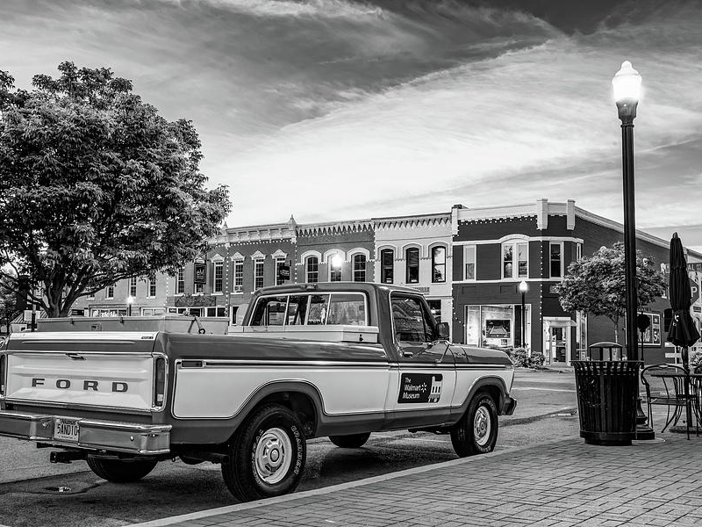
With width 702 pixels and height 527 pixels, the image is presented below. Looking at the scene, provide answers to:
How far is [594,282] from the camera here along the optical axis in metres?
37.9

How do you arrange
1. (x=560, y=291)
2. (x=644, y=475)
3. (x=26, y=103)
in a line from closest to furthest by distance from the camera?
(x=644, y=475), (x=26, y=103), (x=560, y=291)

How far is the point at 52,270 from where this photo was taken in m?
24.1

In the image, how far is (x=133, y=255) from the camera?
2410 centimetres

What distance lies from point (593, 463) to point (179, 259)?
19119 millimetres

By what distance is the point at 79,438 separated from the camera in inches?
253

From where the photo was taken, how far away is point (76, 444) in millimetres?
6468

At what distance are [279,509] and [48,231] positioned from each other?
18870 mm

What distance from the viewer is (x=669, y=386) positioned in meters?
25.0

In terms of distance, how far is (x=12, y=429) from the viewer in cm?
703

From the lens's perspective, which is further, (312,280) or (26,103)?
(312,280)

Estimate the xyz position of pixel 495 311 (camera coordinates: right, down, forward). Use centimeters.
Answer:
(780, 258, 4358)

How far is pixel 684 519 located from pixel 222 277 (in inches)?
1860

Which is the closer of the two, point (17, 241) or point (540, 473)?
point (540, 473)

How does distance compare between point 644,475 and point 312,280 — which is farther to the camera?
point 312,280

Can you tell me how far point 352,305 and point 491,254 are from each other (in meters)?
35.6

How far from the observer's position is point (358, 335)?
8469 millimetres

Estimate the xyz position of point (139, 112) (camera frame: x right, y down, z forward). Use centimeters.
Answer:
(-640, -454, 2433)

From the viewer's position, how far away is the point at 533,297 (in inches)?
1661

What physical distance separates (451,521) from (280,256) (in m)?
44.3

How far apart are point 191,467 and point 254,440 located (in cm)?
264

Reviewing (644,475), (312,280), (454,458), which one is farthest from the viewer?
(312,280)

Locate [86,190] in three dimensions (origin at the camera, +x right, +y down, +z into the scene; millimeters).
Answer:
(-7357, -2037, 22406)
